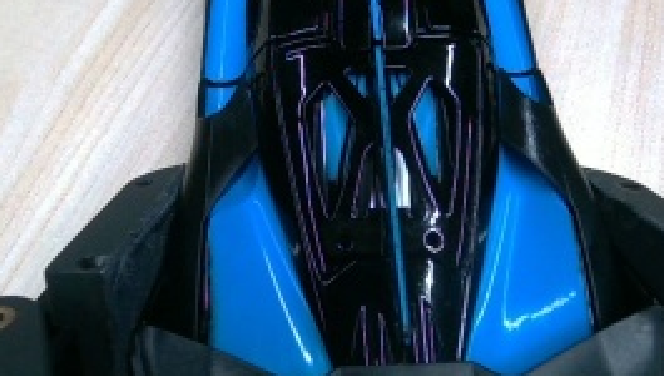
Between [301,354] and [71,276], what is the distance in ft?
0.091

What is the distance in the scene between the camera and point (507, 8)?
92 millimetres

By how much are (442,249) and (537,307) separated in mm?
14

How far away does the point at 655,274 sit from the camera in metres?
0.071

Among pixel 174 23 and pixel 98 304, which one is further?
pixel 174 23

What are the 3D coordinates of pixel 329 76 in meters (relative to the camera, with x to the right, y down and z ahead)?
(0.000, -0.016, 0.077)

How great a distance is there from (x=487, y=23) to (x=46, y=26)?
4.21 inches

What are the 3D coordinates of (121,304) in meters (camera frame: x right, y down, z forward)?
(-0.025, 0.014, 0.065)

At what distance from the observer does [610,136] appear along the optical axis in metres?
0.118

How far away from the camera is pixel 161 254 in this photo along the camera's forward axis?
0.075 metres

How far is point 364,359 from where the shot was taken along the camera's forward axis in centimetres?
6.5

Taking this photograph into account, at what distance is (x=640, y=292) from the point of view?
7.4 centimetres

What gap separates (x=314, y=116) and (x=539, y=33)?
8.2cm

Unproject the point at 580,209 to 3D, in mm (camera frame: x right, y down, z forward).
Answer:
(34, 3, 74)

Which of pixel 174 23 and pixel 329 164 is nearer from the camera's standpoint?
pixel 329 164

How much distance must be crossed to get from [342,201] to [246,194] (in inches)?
0.53

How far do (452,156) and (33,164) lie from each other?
90mm

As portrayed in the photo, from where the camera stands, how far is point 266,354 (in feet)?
0.217

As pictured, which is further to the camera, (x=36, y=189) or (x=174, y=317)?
(x=36, y=189)

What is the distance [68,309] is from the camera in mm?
62

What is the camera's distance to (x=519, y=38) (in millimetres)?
89
